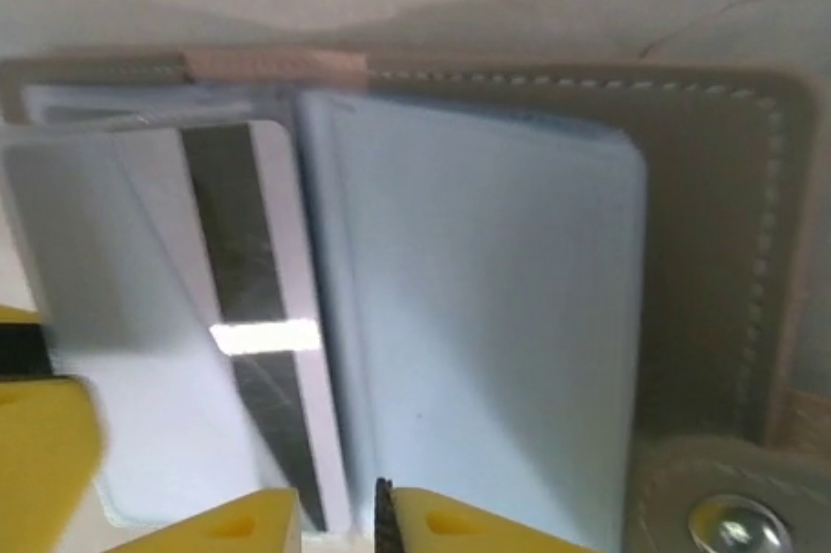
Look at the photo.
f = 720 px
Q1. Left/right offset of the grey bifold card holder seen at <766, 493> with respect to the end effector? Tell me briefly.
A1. Should be 0.049 m right.

